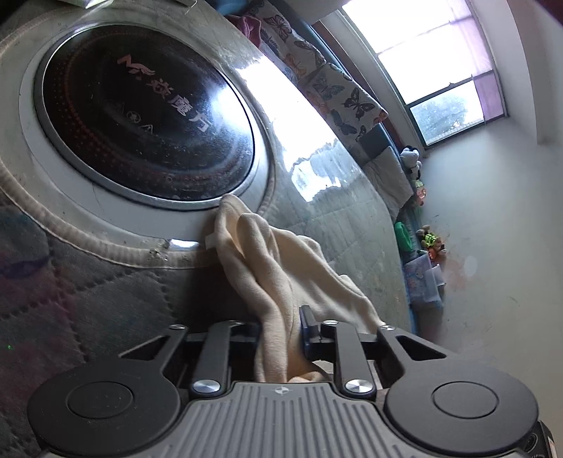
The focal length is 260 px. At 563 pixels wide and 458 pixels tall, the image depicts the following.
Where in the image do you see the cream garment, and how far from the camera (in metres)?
[271,268], 0.150 metres

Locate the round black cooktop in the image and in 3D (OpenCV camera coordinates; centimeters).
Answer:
(141, 106), at (-10.8, -10.8, 15.7)

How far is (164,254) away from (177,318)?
0.121ft

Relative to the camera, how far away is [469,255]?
1887 millimetres

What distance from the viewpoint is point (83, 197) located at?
0.109 meters

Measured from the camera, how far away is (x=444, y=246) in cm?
210.1

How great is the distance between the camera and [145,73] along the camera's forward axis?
167mm

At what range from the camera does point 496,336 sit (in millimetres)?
1413

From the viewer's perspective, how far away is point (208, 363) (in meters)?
0.072

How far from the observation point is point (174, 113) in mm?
184

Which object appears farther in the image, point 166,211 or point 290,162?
point 290,162

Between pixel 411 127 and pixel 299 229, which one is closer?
pixel 299 229

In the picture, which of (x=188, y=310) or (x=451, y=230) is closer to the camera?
(x=188, y=310)

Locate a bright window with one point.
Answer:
(440, 63)

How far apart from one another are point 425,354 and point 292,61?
5.667ft

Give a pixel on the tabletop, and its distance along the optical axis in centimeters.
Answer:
(88, 299), 9.6 centimeters

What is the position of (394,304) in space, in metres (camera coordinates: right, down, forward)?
(0.213, 0.109, 0.461)

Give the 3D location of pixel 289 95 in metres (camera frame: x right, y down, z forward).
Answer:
(0.011, -0.271, 0.410)

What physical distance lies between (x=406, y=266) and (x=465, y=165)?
4.805ft

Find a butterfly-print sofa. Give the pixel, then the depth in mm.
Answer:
(334, 88), 1496 mm

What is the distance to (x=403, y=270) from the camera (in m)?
2.010

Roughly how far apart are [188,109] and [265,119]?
12.5 cm
